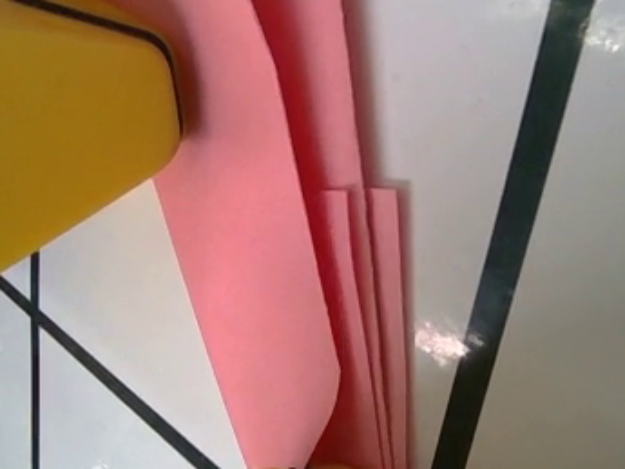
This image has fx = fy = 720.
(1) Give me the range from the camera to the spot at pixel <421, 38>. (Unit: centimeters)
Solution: Depth: 7.4cm.
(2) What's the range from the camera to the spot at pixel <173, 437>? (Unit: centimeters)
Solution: 12.1cm or so.
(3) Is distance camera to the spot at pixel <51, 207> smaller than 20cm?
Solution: yes
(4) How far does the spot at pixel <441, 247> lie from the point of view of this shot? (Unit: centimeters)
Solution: It's roughly 7.7cm from the lens.
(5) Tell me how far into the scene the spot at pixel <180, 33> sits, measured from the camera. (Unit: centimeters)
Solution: 9.3cm from the camera.
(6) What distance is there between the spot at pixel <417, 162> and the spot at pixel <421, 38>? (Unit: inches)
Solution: Close to 0.5in.
